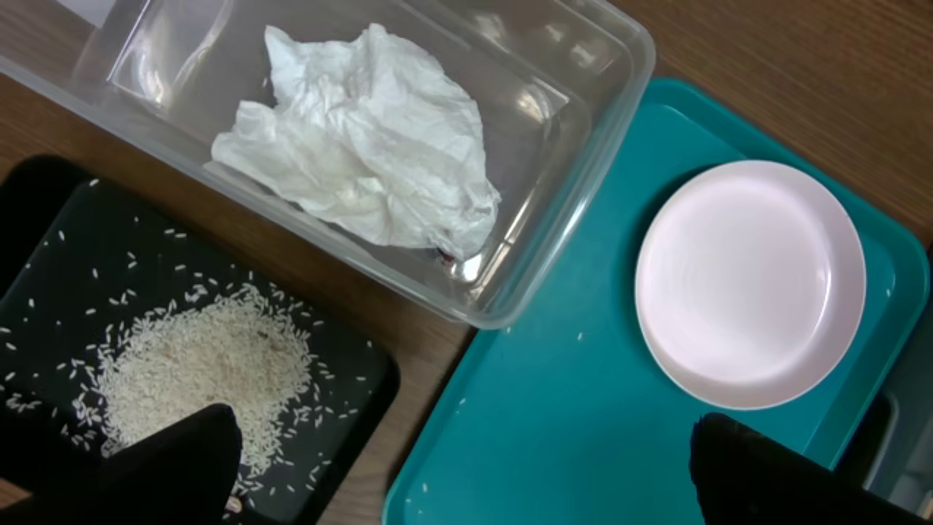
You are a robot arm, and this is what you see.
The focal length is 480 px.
Input: What distance lies between the plate at <750, 274> and the tips of the gripper? Report lengths in centimeters.
Output: ~35.9 centimeters.
